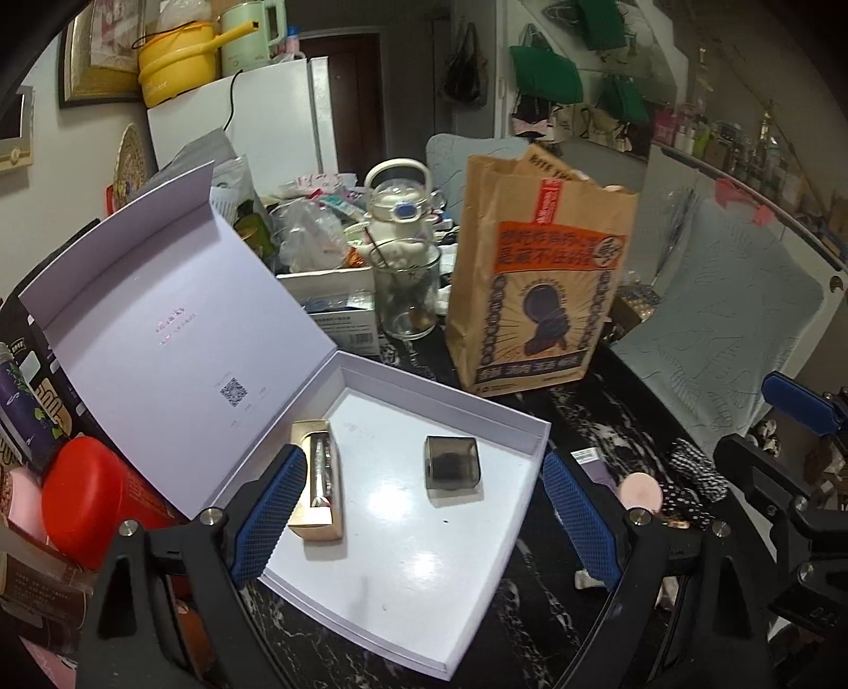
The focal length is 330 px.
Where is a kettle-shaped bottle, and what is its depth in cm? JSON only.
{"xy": [398, 212], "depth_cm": 40.1}
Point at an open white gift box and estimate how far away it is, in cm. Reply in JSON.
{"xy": [371, 599], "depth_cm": 20.8}
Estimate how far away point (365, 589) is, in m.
0.214
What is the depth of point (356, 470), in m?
0.293
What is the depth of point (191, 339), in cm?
23.1
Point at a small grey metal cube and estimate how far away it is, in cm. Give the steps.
Location: (451, 467)
Edge pixels: (424, 462), (478, 462)
Size in the image = 478 - 424 = 54 px
Real size: about 4.6 cm
Distance = focal length * real size / size in the image = 330 * 4.6 / 54 = 28.1 cm
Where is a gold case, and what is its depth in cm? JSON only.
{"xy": [318, 491], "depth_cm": 23.5}
